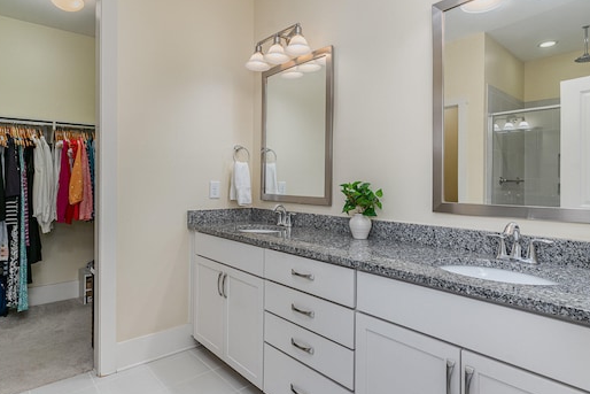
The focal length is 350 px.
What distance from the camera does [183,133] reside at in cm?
239

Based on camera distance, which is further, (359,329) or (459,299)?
(359,329)

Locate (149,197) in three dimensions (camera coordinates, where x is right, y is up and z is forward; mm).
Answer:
(-950, 3, 2268)

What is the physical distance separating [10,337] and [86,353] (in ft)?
2.37

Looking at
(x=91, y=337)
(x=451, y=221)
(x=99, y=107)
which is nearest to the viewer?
(x=451, y=221)

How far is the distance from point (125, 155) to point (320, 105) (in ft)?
4.18

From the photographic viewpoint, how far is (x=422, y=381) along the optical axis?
44.7 inches

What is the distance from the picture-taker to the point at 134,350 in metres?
2.23

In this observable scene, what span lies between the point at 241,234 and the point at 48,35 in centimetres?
298

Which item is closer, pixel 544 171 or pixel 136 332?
pixel 544 171

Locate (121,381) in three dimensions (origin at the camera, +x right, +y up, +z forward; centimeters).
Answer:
(-101, -107, 205)

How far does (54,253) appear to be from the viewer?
3330mm

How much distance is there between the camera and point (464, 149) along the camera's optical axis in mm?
1568

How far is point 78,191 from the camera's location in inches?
120

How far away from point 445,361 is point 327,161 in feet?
4.36

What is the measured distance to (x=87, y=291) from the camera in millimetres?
3173

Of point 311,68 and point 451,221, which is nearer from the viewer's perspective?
point 451,221

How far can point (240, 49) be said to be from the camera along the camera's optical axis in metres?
2.67

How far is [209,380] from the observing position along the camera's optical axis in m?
2.06

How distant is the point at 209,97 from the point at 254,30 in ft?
2.36

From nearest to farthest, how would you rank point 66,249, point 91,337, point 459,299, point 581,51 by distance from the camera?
1. point 459,299
2. point 581,51
3. point 91,337
4. point 66,249

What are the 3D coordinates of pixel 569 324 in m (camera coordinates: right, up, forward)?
(0.66, -0.31, 0.85)

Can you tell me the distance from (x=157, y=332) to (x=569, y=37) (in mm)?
2667
